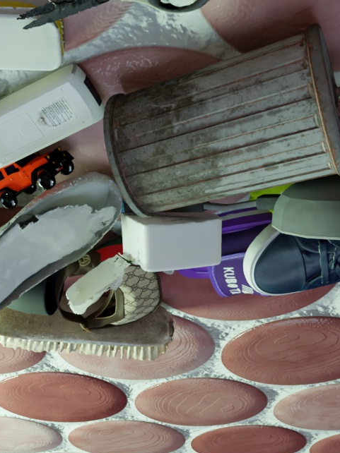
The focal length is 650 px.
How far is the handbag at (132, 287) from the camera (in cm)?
86.6
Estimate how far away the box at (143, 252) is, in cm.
72.9
